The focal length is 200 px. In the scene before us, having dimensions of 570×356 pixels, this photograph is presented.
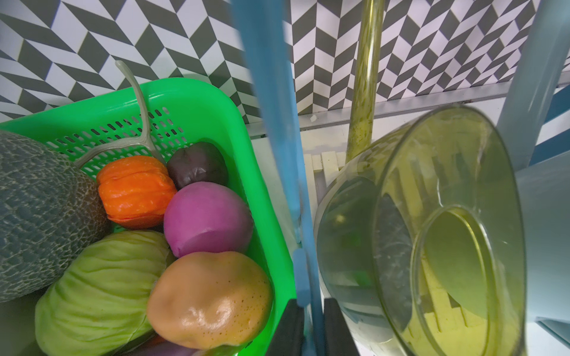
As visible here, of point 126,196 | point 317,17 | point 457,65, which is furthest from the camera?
point 457,65

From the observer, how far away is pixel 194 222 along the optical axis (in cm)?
16.6

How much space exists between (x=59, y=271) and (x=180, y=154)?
0.396 feet

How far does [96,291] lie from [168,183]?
90 millimetres

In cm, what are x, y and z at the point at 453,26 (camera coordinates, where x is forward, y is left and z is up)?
(23.5, -19.1, 17.3)

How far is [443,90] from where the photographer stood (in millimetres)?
331

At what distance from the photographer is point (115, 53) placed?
0.186m

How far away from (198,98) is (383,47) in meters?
0.219

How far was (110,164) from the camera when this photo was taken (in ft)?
0.595

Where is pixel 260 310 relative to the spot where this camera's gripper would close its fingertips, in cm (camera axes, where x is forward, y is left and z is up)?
(5.6, 2.5, -4.1)

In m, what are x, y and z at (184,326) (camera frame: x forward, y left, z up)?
(0.126, 0.069, -0.086)

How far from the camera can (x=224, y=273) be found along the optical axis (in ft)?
0.469

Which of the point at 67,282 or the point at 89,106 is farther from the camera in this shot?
the point at 89,106

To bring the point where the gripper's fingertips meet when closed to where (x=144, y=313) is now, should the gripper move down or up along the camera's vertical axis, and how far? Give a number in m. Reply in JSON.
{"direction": "down", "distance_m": 0.040}

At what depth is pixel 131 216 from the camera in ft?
0.580

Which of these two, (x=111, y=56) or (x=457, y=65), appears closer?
(x=111, y=56)

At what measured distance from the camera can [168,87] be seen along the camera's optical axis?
18.8 centimetres

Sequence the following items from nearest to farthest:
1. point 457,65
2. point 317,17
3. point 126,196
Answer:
1. point 126,196
2. point 317,17
3. point 457,65

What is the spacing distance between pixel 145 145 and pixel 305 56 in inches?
7.60

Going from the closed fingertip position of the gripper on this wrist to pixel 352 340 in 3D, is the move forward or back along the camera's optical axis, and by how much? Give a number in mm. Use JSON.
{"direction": "back", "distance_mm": 32}

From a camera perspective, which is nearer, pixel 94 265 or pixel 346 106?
pixel 94 265

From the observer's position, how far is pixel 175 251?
6.48 inches

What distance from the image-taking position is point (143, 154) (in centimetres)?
21.9

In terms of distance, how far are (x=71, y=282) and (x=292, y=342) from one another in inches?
6.65

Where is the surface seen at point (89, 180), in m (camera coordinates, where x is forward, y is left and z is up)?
(0.170, 0.174, 0.001)

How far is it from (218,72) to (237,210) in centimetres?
14.7

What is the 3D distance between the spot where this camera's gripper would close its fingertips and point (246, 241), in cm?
10.4
